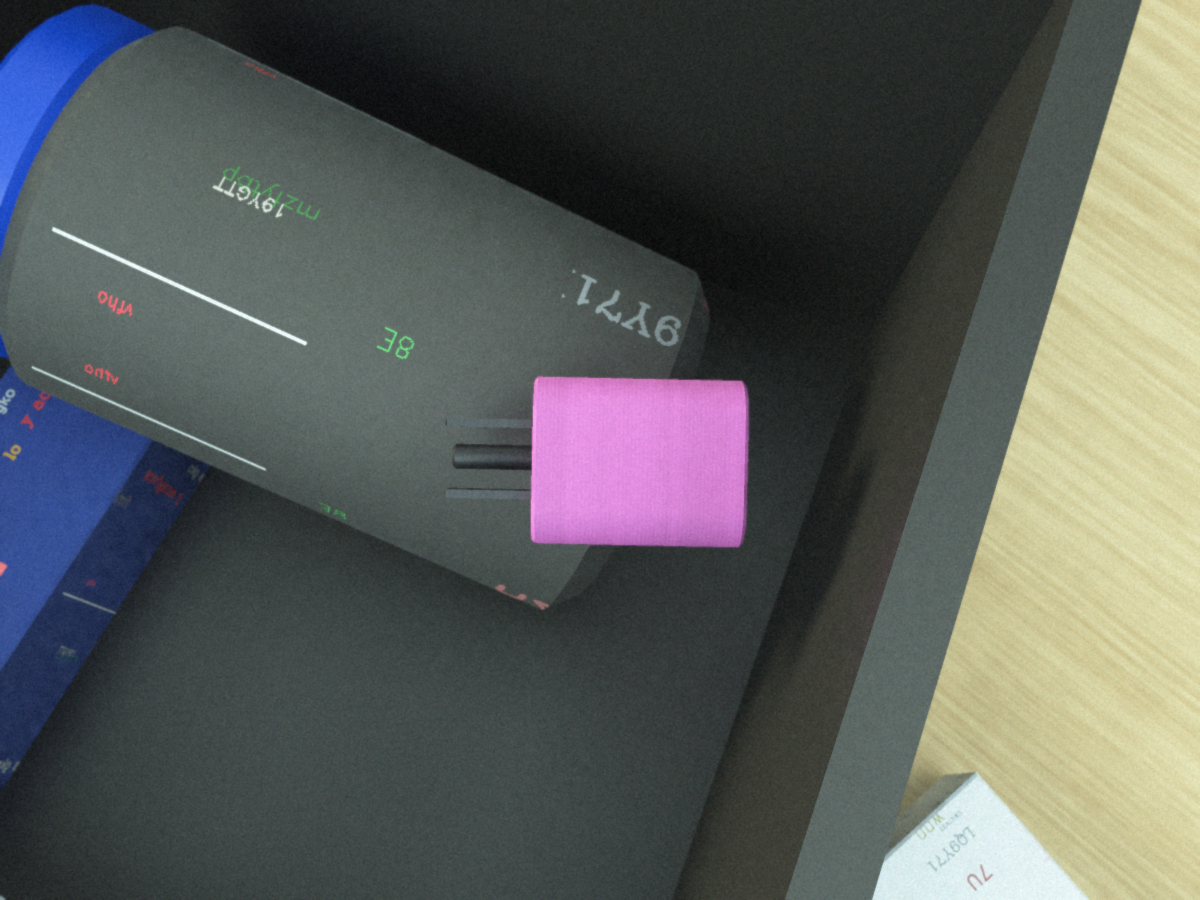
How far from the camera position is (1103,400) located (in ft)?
1.099

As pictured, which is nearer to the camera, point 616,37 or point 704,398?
point 704,398

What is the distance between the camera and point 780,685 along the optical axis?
8.90 inches

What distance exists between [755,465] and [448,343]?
0.127 metres

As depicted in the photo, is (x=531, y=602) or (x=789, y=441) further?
(x=789, y=441)

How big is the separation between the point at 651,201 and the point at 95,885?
23.1 centimetres

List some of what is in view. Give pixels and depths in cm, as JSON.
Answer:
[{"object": "charger", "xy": [625, 461], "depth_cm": 19.6}]

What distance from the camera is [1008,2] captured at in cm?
20.0

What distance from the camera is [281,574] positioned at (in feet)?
1.044

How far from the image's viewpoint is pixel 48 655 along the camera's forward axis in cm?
29.2

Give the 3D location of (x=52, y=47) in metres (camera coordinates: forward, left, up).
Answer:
(0.228, 0.109, 0.080)

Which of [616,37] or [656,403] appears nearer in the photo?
[656,403]

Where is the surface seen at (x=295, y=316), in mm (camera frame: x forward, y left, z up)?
(224, 59, 26)

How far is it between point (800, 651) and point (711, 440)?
0.047 metres

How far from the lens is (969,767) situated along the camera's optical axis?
12.00 inches

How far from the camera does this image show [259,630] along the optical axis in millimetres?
314

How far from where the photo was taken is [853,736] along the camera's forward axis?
0.142m

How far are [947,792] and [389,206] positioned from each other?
0.626ft
